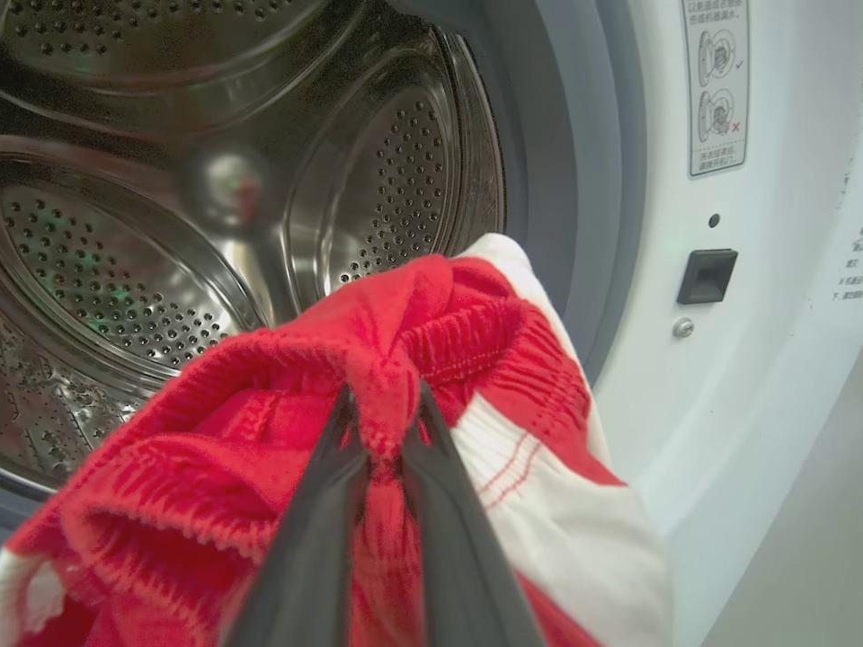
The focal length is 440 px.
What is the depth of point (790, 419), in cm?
20.1
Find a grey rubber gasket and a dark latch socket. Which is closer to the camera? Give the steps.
Grey rubber gasket: at (570, 179), depth ≈ 14.4 cm
Dark latch socket: at (706, 275), depth ≈ 17.3 cm
Compare the depths: 14.4 < 17.3
Closer: grey rubber gasket
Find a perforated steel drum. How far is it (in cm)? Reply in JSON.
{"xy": [93, 225], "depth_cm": 43.8}
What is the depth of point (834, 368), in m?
0.194
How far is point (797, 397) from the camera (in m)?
0.195
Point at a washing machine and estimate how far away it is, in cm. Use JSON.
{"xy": [767, 360], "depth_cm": 18.5}
